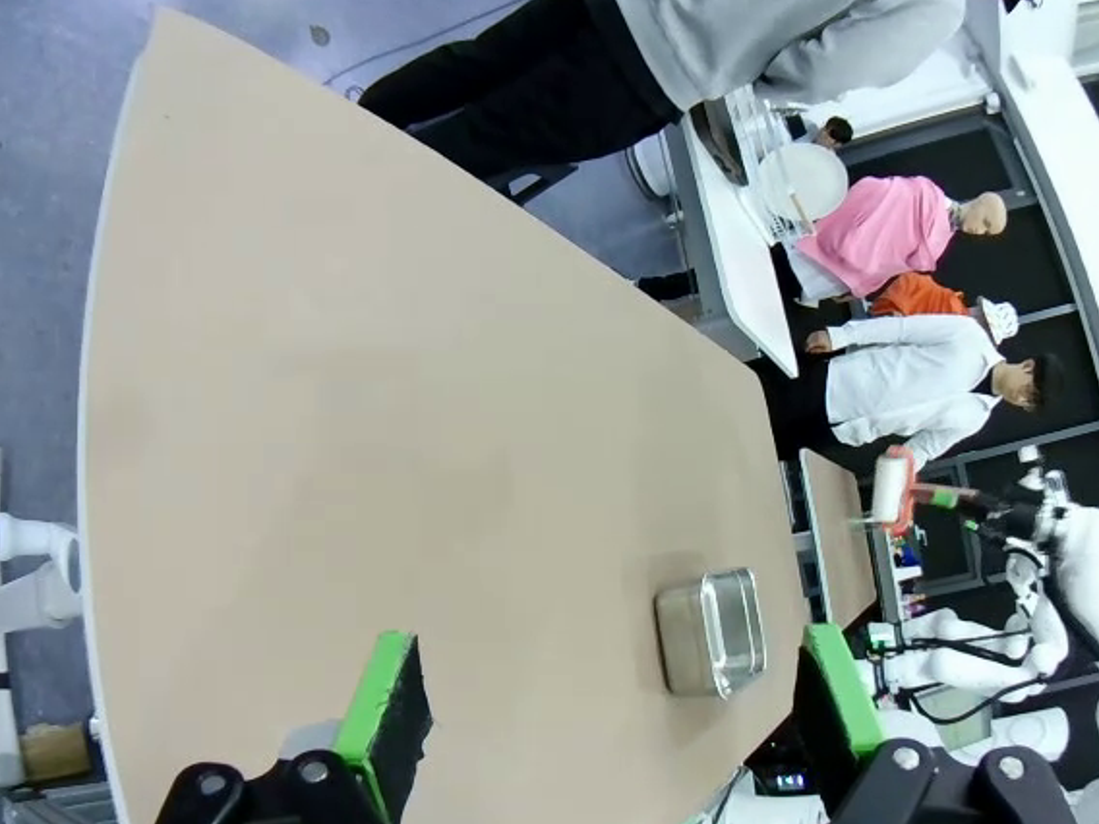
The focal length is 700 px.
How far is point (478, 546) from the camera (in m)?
0.463
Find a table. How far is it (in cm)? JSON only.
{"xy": [374, 366], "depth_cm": 40.9}
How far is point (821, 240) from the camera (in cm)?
256.1
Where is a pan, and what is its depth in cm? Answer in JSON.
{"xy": [714, 635], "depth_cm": 66.4}
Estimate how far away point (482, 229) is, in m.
0.554
